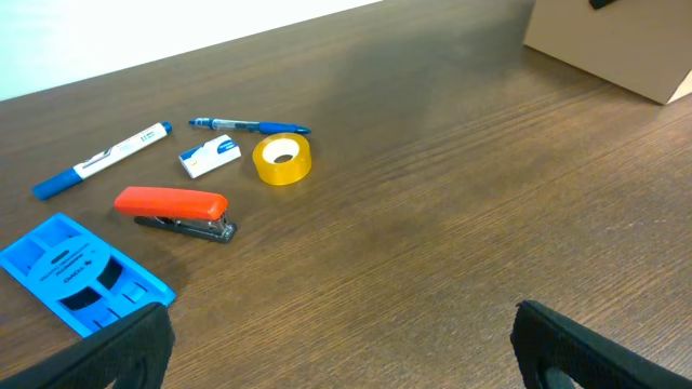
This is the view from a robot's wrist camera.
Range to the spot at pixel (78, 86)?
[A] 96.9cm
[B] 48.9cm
[B] 48.9cm
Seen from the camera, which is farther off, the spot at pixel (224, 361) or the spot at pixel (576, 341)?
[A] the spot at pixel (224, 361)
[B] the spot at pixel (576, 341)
[A] the spot at pixel (224, 361)
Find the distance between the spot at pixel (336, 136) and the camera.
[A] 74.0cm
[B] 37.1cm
[B] 37.1cm
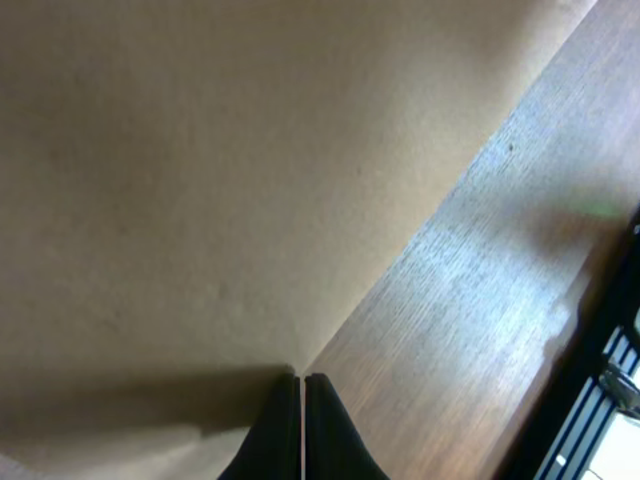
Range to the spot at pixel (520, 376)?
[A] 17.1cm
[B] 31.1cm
[B] 31.1cm
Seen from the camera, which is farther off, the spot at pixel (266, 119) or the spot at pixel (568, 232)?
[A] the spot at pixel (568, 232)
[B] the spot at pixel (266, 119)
[A] the spot at pixel (568, 232)
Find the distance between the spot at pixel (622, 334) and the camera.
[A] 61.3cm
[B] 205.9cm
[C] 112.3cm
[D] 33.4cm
[D] 33.4cm
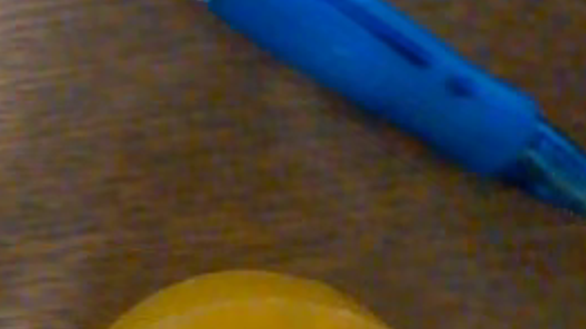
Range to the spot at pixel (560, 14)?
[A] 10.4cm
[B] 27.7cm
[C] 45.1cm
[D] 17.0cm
[A] 10.4cm
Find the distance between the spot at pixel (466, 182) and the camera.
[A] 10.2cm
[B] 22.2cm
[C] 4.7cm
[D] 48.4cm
[A] 10.2cm
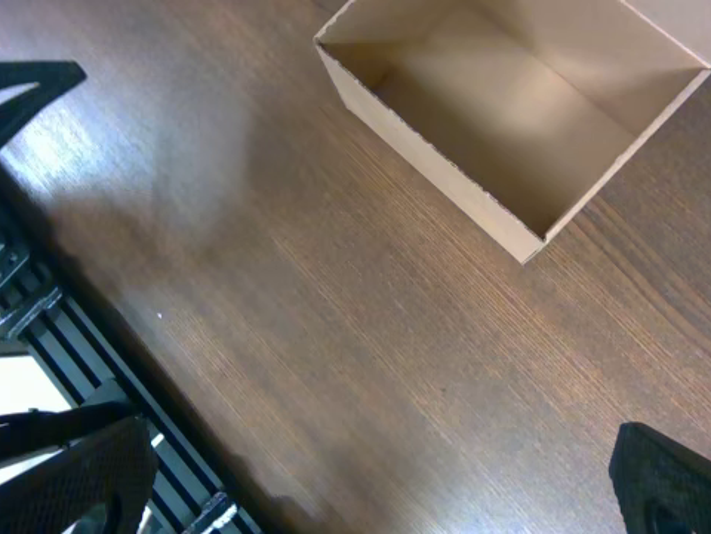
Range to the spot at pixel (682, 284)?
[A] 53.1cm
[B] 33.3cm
[B] 33.3cm
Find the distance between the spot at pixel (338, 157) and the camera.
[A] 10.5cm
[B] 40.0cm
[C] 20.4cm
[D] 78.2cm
[B] 40.0cm
